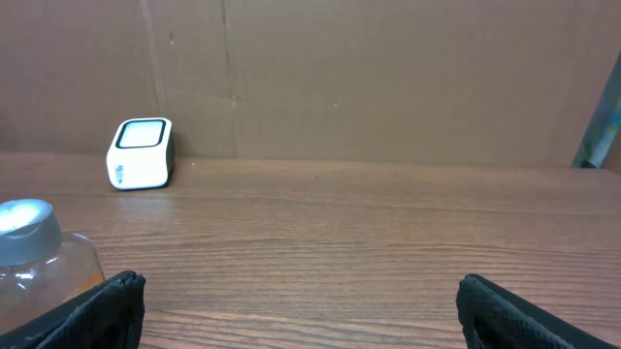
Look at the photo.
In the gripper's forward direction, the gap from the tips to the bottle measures 64 millimetres.
